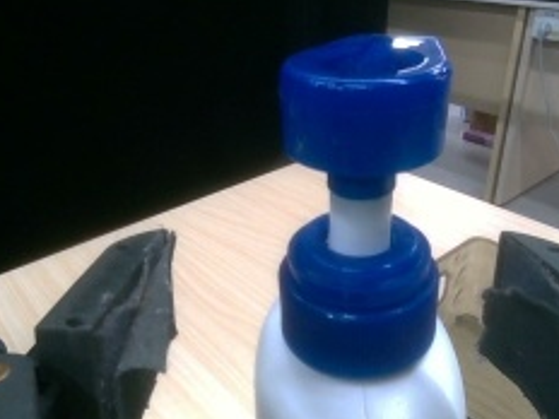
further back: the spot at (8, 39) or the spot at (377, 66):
spot at (8, 39)
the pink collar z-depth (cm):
Not found
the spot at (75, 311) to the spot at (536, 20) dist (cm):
172.6
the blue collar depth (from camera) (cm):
10.3
